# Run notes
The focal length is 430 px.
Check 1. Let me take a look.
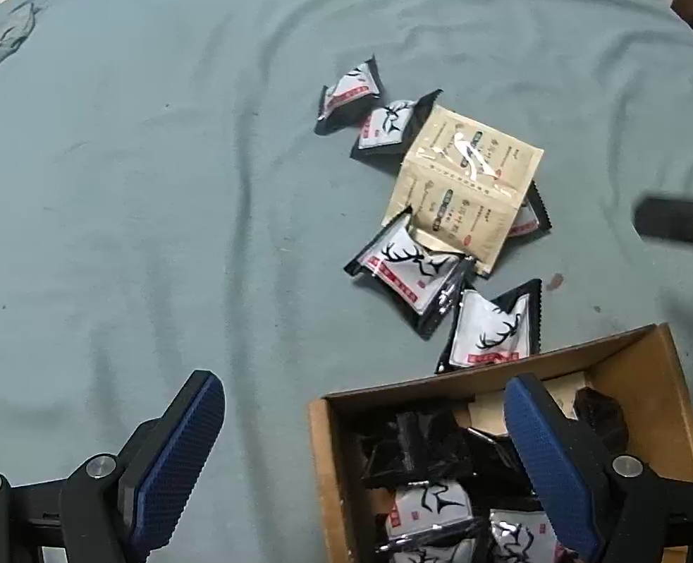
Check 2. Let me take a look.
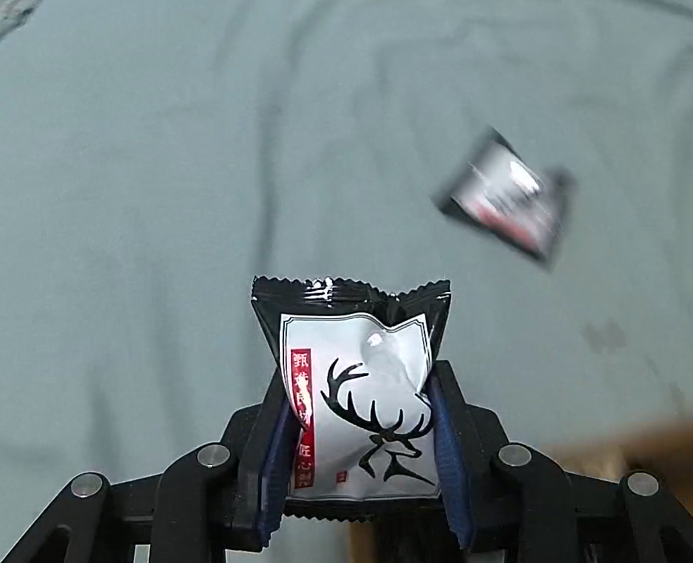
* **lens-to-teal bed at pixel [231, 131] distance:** 11.5in.
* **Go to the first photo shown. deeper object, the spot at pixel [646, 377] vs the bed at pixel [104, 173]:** The bed at pixel [104, 173].
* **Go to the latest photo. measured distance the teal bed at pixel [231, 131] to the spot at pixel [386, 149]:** 4.5in.
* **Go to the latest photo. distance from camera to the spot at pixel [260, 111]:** 11.8in.
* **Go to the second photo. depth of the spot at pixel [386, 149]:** 10.9in.
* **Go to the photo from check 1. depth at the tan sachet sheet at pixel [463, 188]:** 9.7in.
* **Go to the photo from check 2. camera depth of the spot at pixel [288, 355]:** 4.0in.
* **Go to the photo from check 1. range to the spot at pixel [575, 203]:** 11.1in.
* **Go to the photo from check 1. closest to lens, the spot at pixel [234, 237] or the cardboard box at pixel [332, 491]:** The cardboard box at pixel [332, 491].
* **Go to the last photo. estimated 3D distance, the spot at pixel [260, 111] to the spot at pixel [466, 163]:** 6.0in.
